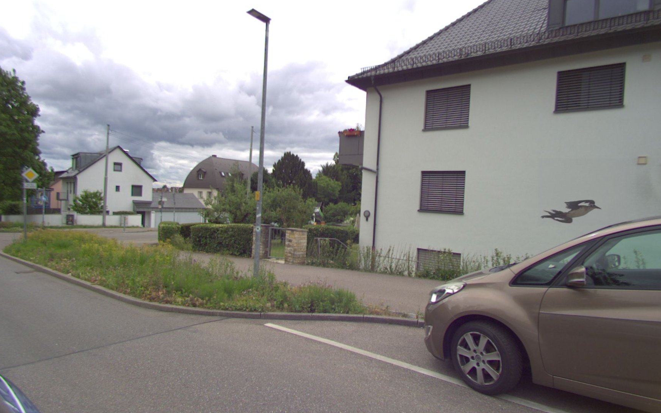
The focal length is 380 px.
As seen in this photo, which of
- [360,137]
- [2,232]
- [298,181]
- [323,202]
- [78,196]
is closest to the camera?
[360,137]

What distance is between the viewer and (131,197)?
144 ft

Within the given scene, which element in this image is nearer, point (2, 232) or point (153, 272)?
point (153, 272)

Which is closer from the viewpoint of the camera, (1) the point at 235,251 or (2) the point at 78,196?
(1) the point at 235,251

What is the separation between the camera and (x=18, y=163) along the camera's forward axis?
32346mm

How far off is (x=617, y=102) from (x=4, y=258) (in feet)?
65.2

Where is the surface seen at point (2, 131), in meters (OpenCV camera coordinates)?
(-27.10, -6.00, 30.44)

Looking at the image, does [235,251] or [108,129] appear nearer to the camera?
[235,251]

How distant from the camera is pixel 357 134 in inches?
606

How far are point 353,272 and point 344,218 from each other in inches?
1321

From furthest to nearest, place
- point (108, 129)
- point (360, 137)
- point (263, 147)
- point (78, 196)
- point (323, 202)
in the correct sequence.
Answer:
point (323, 202) > point (78, 196) > point (108, 129) > point (360, 137) > point (263, 147)

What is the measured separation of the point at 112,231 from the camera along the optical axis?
33.0 m

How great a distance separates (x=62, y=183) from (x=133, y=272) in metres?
51.9

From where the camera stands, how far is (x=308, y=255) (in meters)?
12.3

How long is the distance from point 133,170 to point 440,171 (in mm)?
41083

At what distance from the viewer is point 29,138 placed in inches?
1294

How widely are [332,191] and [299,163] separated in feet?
28.0

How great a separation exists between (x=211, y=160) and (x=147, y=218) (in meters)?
19.6

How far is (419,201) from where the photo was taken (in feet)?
44.7

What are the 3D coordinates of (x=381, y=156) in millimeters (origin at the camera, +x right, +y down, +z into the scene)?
(1931, -1851, 14538)

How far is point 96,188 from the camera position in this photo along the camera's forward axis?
41.5m

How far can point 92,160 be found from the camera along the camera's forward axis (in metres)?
43.8

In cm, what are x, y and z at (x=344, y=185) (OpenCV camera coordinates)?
(259, -386, 7345)
